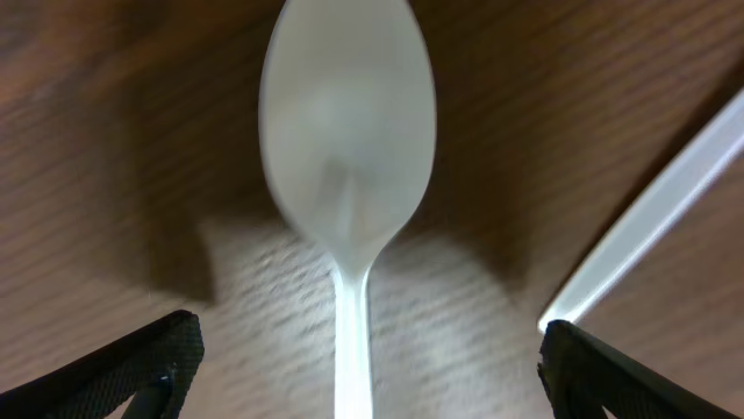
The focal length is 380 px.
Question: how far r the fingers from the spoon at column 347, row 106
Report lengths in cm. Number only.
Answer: 5.9

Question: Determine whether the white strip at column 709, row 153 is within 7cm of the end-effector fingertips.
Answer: No

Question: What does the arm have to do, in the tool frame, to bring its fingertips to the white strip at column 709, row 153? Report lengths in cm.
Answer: right by 8.5, up by 4.5, forward by 1.9

